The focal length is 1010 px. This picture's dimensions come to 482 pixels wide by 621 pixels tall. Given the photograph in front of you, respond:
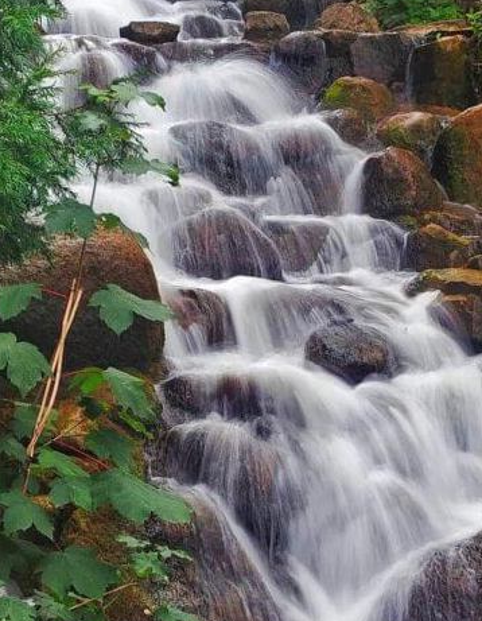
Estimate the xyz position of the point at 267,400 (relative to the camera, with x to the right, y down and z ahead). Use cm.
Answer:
(18, 62, 693)

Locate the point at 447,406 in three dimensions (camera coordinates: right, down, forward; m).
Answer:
(1.53, 0.71, 7.47)

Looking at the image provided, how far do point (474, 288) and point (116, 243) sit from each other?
125 inches

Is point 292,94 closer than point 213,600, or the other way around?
point 213,600

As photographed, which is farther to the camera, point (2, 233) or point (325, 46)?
point (325, 46)

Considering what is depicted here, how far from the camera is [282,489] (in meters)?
6.24

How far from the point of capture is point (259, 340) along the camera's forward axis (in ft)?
26.7

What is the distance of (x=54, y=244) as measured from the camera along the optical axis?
6573mm

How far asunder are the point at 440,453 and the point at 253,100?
291 inches

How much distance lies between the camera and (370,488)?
6534mm

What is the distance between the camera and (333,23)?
15.3 metres

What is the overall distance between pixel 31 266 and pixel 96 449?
3665 mm

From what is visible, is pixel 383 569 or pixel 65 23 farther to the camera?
pixel 65 23

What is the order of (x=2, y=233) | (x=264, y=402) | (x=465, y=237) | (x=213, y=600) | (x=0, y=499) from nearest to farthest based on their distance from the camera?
(x=0, y=499)
(x=2, y=233)
(x=213, y=600)
(x=264, y=402)
(x=465, y=237)

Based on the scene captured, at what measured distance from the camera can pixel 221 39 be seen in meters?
15.4

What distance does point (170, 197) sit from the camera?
33.6ft

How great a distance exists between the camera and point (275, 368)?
23.7 feet

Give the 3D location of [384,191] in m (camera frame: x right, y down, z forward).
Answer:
(1.56, -1.29, 11.00)

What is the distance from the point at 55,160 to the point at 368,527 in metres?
3.32

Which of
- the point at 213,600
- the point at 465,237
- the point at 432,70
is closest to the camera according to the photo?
the point at 213,600

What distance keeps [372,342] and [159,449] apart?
2137 mm

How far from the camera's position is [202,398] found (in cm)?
688

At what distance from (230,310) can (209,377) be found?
1386 mm
